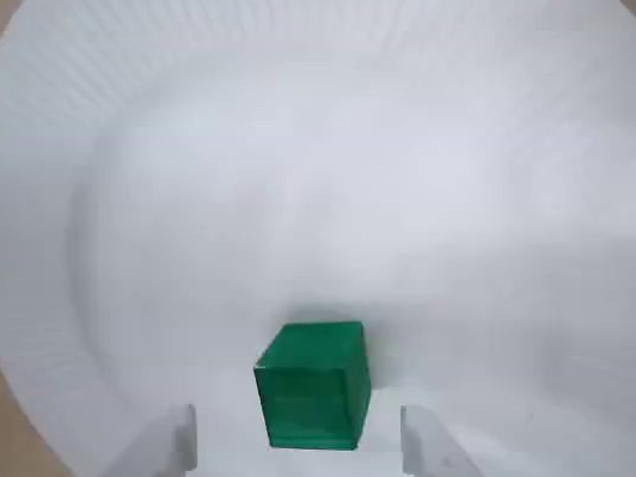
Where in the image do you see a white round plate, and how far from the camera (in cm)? (332, 134), 13.0 centimeters
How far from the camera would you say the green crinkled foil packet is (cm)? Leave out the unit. not in frame
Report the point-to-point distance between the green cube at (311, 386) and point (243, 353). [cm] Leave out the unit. 4.3
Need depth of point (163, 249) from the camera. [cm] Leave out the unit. 14.7
